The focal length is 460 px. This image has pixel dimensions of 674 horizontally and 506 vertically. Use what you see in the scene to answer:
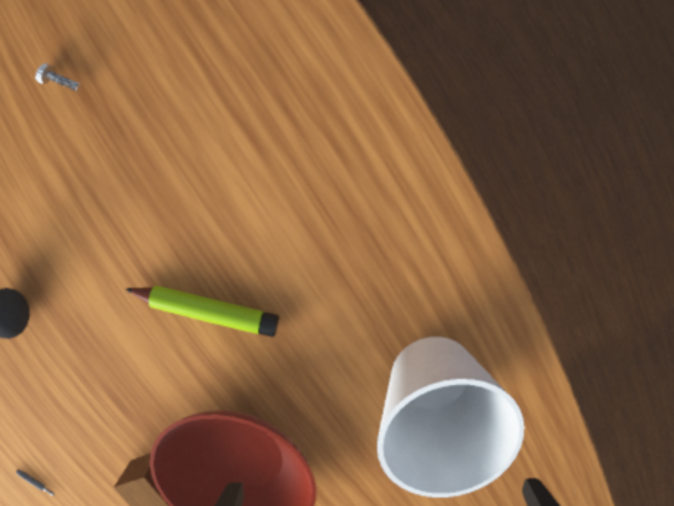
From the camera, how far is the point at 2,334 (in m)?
0.280

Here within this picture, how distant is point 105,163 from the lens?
0.282m

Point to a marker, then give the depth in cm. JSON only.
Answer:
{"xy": [208, 310], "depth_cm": 28.9}

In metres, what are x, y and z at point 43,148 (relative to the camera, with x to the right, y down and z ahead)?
(-0.211, -0.080, 0.281)

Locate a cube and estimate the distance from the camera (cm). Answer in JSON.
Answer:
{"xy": [140, 489], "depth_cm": 30.5}

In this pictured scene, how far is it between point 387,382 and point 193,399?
5.73 inches

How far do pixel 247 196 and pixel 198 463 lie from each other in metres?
0.215

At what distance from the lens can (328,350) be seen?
0.308 m

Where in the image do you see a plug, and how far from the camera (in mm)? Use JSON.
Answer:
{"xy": [33, 481], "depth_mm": 356}

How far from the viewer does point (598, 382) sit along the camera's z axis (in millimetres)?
995

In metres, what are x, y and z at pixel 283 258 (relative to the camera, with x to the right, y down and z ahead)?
(-0.034, 0.004, 0.293)

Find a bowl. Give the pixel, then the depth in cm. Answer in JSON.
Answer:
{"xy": [233, 456], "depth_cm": 33.0}

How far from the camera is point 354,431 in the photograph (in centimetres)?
32.3

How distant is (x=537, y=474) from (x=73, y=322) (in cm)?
39.7

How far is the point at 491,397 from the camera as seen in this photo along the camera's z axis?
26.5 cm

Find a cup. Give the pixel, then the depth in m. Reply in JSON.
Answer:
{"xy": [446, 422], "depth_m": 0.295}

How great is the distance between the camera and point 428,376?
23.4cm

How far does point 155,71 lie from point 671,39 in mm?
1089

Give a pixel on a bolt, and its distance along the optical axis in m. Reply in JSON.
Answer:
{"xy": [55, 77], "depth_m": 0.259}

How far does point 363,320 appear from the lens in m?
0.301
